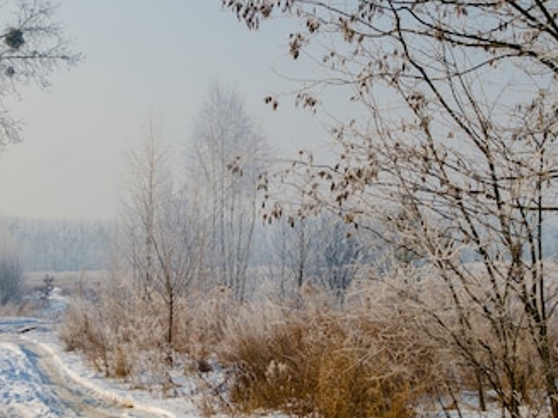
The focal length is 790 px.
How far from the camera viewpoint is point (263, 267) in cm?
2800

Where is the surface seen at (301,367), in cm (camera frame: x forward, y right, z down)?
(789, 21, 157)

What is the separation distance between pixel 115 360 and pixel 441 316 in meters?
7.00

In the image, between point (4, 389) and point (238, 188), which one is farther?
point (238, 188)

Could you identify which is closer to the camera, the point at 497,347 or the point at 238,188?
the point at 497,347

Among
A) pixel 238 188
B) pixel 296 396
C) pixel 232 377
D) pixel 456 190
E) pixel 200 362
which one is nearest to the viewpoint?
pixel 456 190

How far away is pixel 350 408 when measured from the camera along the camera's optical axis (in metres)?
6.83

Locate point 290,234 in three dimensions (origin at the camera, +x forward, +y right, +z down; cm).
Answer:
(2396, 35, 77)

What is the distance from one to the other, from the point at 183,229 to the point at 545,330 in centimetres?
1104

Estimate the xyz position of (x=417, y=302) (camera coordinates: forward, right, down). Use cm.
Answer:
(623, 107, 73)

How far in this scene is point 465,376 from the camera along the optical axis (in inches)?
306

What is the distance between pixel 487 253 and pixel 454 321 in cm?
66

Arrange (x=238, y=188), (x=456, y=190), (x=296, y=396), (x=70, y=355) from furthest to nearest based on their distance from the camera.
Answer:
(x=238, y=188), (x=70, y=355), (x=296, y=396), (x=456, y=190)

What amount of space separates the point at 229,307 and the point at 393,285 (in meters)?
6.69

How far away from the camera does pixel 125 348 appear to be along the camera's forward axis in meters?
11.8

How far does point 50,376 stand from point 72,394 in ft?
6.44

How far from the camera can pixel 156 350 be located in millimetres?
11372

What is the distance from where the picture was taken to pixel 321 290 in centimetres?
939

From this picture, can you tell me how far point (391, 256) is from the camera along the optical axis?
6.34m

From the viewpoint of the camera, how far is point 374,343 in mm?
6599

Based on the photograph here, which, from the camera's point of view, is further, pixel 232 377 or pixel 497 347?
pixel 232 377

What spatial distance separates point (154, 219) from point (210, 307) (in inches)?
166

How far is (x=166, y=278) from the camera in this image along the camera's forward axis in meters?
13.2
